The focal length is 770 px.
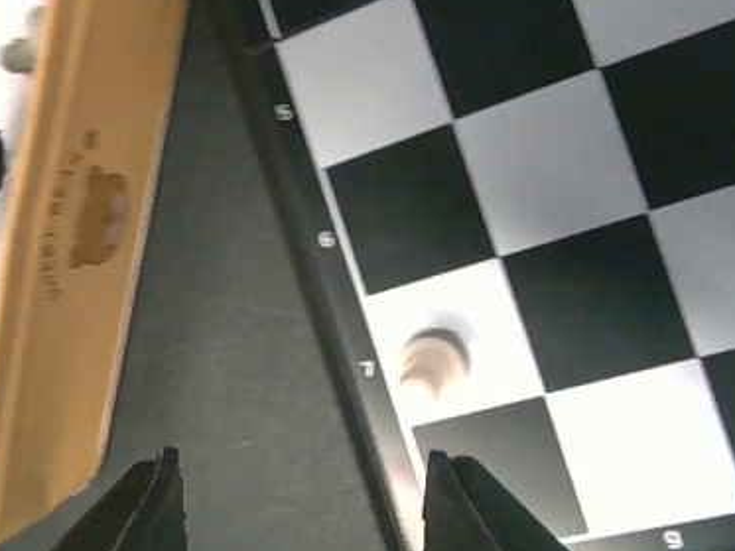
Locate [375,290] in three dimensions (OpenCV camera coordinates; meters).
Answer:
(0.001, 0.003, 0.180)

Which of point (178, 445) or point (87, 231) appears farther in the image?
point (178, 445)

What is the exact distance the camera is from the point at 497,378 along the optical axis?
17.6 centimetres

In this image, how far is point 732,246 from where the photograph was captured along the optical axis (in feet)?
0.535

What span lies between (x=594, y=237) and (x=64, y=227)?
118mm

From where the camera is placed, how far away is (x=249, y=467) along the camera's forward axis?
0.209m

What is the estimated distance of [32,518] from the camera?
0.195 metres

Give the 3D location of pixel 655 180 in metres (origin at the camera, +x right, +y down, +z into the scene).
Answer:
(0.059, -0.020, 0.165)

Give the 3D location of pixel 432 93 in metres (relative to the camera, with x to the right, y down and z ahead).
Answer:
(0.014, -0.041, 0.172)

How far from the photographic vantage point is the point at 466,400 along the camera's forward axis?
17.9 cm

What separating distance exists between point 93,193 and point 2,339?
0.136ft

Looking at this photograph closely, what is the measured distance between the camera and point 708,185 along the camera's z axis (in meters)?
0.163

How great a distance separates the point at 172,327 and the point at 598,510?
4.51 inches

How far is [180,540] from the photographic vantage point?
92mm

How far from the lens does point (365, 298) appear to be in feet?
0.594

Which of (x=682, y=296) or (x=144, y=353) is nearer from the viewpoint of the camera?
(x=682, y=296)

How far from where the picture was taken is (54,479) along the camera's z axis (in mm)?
198

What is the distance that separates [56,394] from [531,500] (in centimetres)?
11.5

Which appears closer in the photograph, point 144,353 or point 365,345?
point 365,345

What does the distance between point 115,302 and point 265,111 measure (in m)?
0.068
